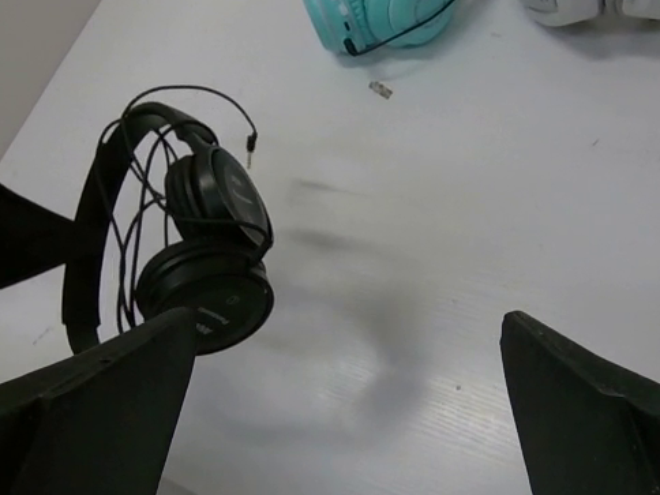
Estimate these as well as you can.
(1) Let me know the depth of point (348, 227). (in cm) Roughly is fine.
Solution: 46 cm
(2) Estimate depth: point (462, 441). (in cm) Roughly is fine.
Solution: 34 cm
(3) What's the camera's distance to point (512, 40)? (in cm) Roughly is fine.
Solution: 46 cm
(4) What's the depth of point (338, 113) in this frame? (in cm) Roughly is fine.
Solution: 52 cm
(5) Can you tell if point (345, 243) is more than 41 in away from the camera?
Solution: No
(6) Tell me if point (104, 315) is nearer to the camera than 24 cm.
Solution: No
